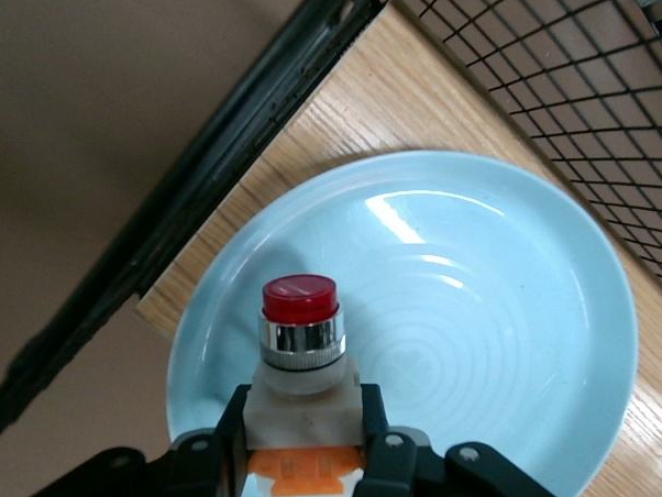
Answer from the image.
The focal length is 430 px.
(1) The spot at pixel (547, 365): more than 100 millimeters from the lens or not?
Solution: yes
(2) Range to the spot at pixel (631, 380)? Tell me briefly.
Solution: About 171 millimeters from the camera.
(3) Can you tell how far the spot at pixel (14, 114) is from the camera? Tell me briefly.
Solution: 287 millimeters.
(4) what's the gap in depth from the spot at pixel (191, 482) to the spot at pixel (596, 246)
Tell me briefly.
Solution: My estimate is 64 millimeters.
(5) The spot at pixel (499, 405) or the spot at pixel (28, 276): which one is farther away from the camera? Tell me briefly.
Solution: The spot at pixel (28, 276) is farther.
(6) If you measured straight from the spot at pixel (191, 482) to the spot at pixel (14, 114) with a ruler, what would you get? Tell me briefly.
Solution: Estimated: 300 millimeters.
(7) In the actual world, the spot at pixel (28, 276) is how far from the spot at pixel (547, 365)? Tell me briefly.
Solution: About 344 millimeters.
